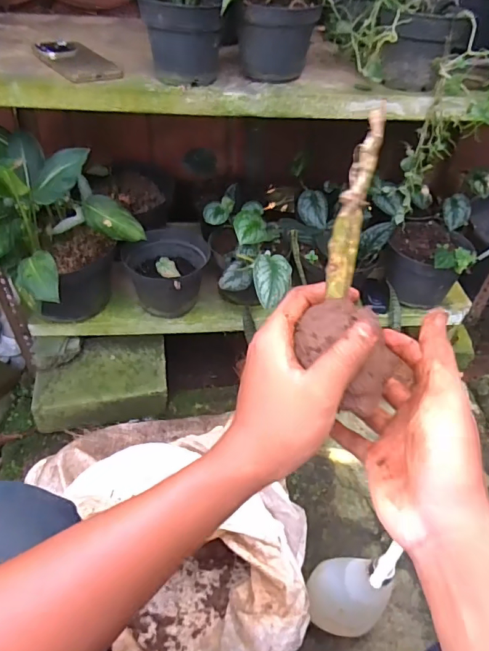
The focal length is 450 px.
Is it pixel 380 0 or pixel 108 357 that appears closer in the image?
pixel 380 0

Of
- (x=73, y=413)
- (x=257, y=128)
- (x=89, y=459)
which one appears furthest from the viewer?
(x=257, y=128)

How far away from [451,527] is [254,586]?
50.4cm

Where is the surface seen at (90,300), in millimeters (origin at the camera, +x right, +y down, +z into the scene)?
(-315, -51, 933)

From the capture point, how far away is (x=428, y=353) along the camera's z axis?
0.285 metres

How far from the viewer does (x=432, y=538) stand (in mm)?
262

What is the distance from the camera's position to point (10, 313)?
0.922 metres

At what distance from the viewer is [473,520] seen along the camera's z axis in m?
0.250

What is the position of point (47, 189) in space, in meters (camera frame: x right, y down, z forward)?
(-0.273, -0.188, 0.628)

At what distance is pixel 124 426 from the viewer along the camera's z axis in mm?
847

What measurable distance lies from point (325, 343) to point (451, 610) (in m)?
0.166

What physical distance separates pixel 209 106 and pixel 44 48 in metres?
0.283

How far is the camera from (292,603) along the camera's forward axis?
633mm

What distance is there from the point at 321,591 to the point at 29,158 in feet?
2.608

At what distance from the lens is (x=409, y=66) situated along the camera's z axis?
66.6cm

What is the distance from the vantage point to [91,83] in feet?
2.046

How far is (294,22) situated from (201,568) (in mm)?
825

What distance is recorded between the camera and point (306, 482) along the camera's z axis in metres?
0.847

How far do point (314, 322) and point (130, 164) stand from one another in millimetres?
892

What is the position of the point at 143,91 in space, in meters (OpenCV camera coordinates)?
(-0.143, -0.332, 0.644)

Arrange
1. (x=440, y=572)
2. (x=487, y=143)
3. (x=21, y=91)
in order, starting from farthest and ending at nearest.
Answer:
(x=487, y=143) → (x=21, y=91) → (x=440, y=572)

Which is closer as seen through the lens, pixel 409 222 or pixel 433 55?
pixel 433 55

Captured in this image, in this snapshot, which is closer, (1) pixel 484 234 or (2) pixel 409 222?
(2) pixel 409 222
